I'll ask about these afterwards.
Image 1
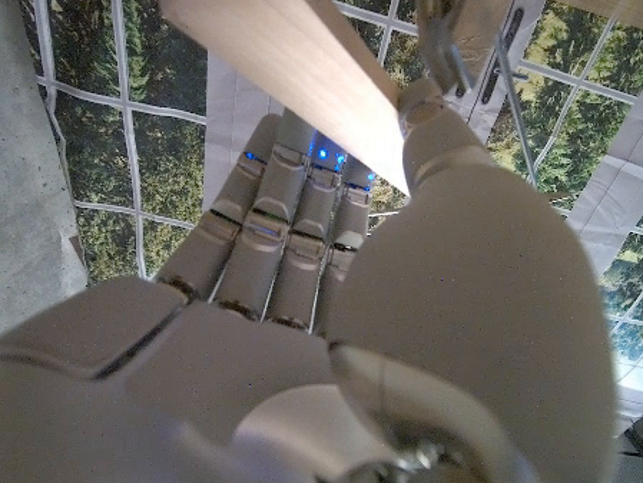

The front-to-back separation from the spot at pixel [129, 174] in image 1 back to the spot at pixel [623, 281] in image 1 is 104 mm.
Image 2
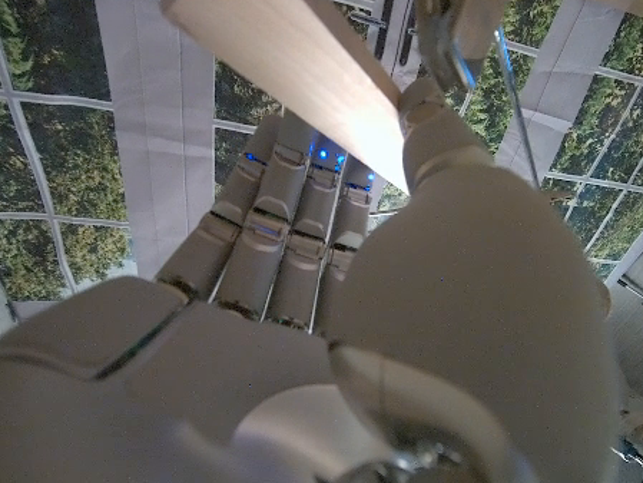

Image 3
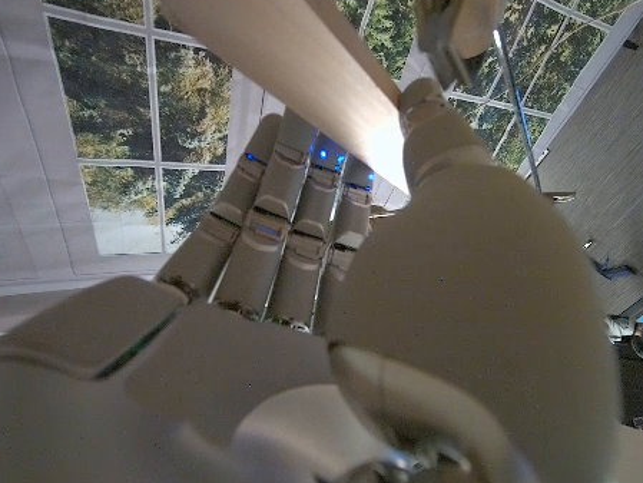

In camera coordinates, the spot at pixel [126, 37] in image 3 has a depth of 455 mm.
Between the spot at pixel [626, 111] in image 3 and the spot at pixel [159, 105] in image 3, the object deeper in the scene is the spot at pixel [626, 111] in image 3.
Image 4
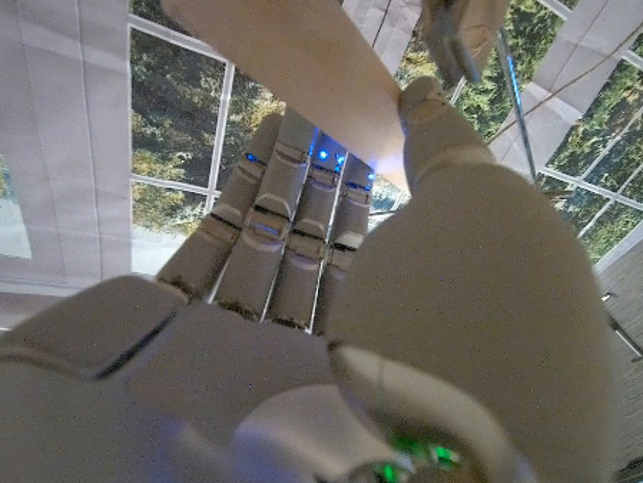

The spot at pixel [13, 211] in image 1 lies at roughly 596 mm from the camera.
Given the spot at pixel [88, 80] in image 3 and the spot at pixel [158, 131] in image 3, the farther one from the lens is the spot at pixel [158, 131] in image 3.
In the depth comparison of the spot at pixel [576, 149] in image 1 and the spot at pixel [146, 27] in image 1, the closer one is the spot at pixel [146, 27] in image 1.
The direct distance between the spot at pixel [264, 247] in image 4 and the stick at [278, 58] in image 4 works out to 52 mm.
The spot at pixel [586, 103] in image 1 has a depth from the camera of 544 mm.
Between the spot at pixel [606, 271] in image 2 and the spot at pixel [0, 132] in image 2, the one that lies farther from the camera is the spot at pixel [606, 271] in image 2.
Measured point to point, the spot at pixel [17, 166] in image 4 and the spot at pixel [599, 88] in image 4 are 930 mm apart.
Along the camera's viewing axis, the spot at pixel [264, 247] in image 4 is 107 mm out.
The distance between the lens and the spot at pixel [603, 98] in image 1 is 540 mm.
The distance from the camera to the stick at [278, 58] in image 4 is 88 mm.
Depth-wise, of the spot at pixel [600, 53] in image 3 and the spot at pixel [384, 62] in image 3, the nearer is the spot at pixel [384, 62] in image 3.
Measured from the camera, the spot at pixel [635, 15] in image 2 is 582 mm away.
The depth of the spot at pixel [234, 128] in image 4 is 472 mm.
